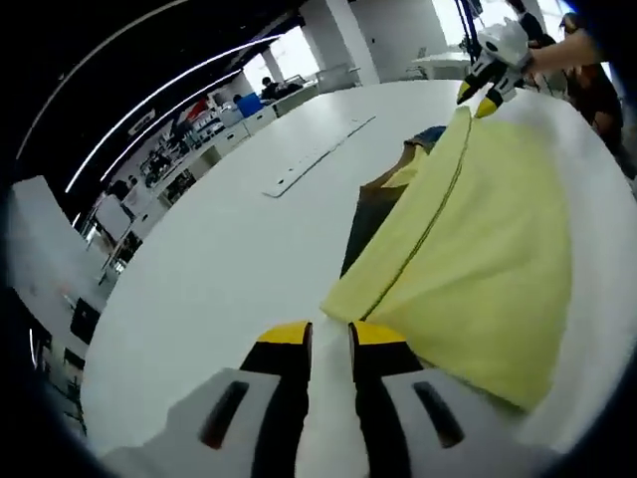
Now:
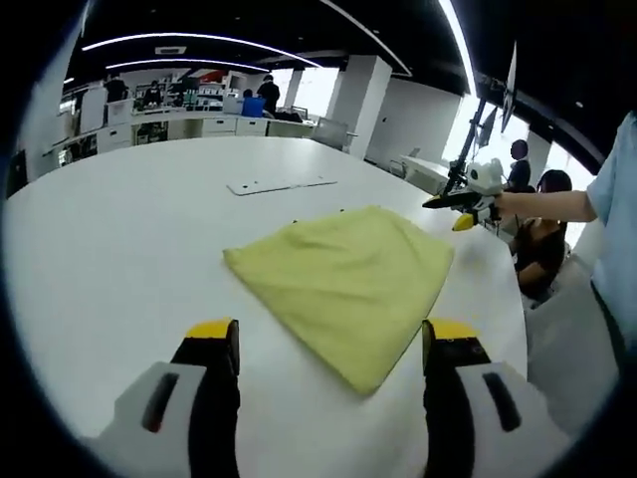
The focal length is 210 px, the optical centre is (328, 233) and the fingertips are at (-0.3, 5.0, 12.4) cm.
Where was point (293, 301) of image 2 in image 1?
[419, 318]
